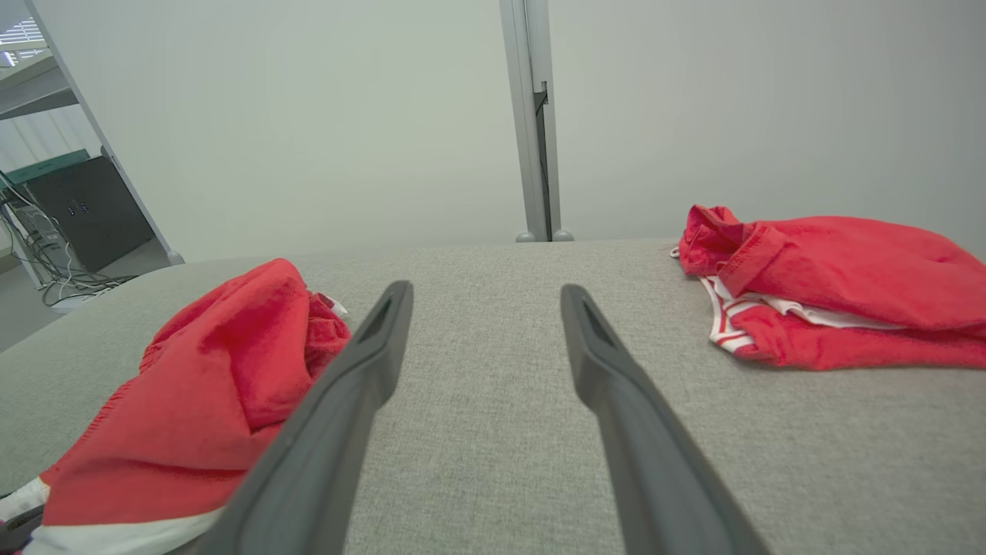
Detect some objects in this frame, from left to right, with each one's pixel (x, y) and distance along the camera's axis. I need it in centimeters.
- black computer case: [92, 206], 160.5 cm
- red cloth: [220, 379], 18.9 cm
- red cloth: [867, 240], 26.5 cm

